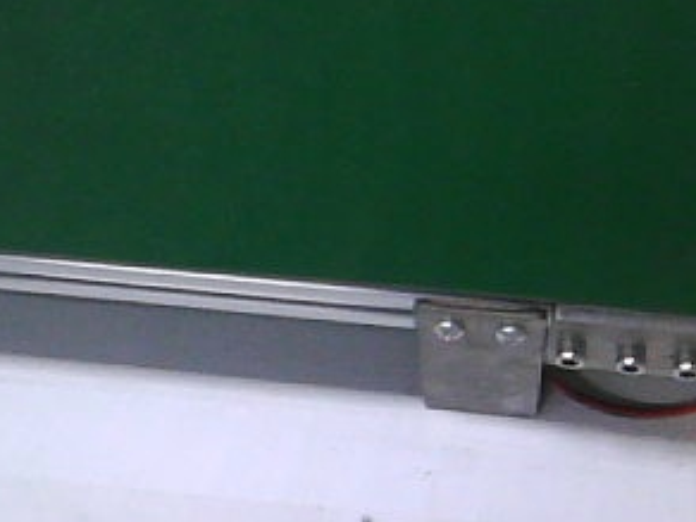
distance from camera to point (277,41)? 334 millimetres
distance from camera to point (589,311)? 287 millimetres
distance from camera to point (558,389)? 349 millimetres
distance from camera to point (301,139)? 318 millimetres
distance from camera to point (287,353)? 367 millimetres
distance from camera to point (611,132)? 311 millimetres
